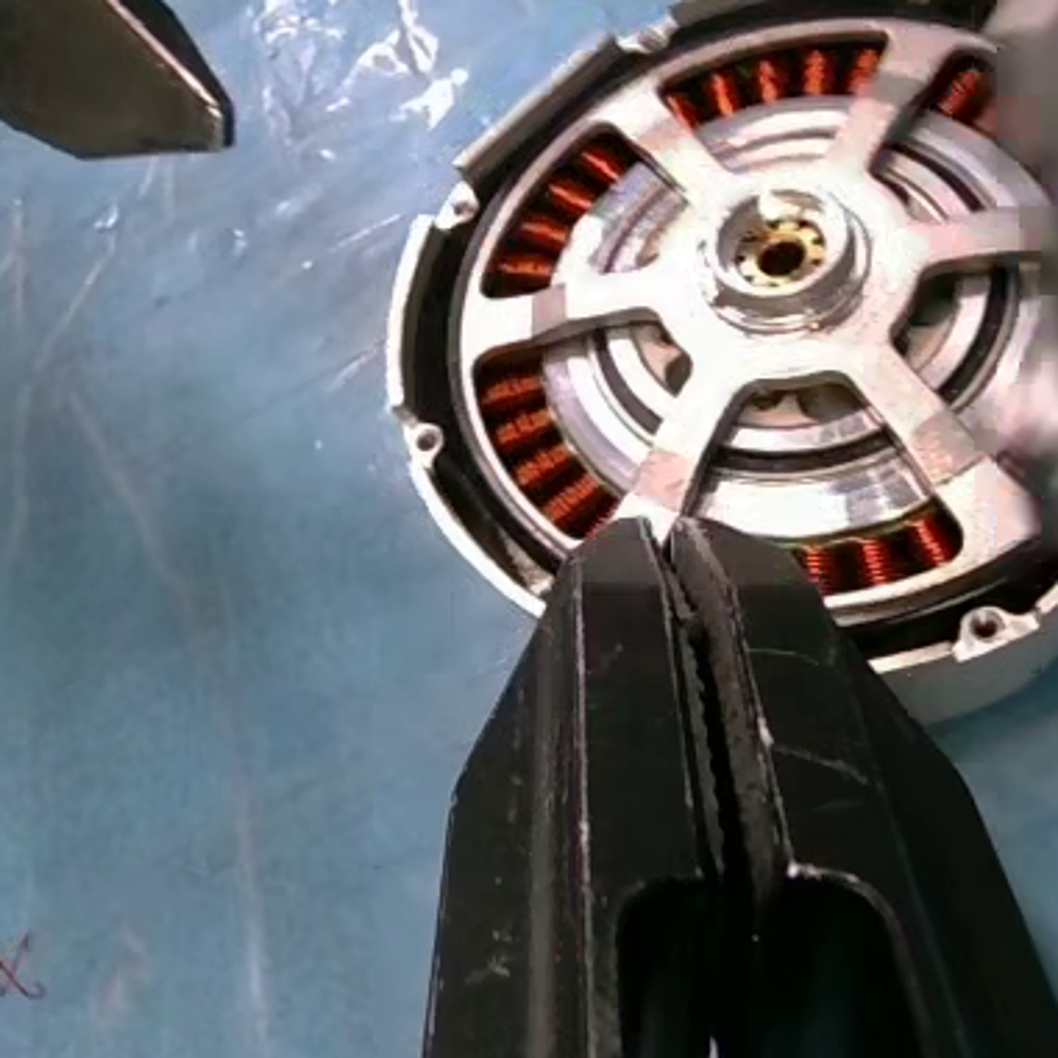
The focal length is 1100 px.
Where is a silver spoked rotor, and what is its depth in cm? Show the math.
Pixel: (789, 354)
Edge pixels: (397, 416), (1057, 311)
Apparent size = √((1057 − 397)² + (416 − 311)²) = 668 px
Actual size ≈ 7.4 cm
Distance from the camera = focal length × actual size ÷ apparent size = 1100 × 7.4 ÷ 668 = 12.2 cm
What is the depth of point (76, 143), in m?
0.144
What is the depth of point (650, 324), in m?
0.130
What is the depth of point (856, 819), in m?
0.061
